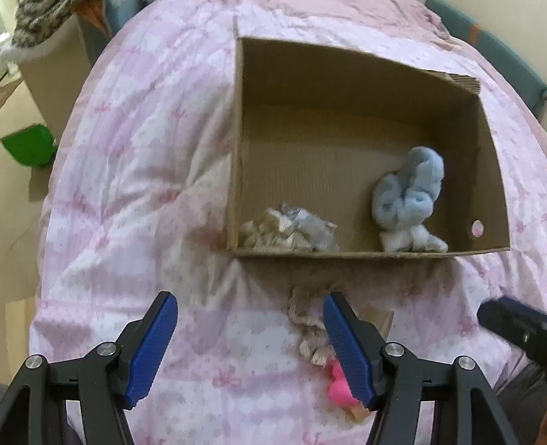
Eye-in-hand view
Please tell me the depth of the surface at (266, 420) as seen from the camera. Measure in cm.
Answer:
18 cm
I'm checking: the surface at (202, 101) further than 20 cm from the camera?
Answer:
yes
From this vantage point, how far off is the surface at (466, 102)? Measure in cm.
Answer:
24 cm
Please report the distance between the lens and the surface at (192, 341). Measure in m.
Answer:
0.21 m
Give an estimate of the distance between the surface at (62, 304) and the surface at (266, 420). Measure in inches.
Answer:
8 in
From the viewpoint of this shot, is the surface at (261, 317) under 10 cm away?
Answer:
no
